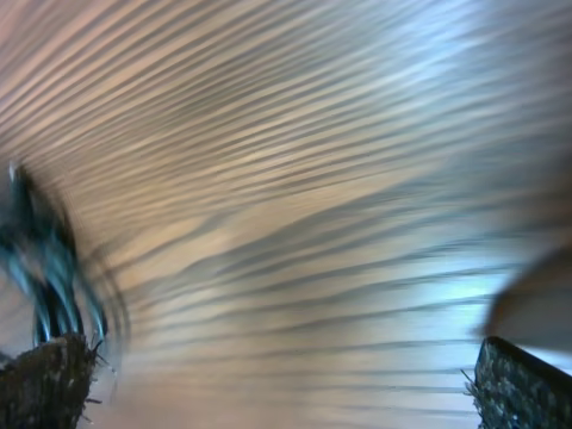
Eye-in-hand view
Q1. What depth does the camera see the surface at (45, 130) at? In inches, please. Round it. Just the number.
A1. 7

Q2. Is the surface at (527, 160) located more distant from the camera compared to the surface at (82, 224)? Yes or no?
A2. No

Q3. does the surface at (370, 24) sit further than 2.1 inches away from the lens
Yes or no?
A3. Yes

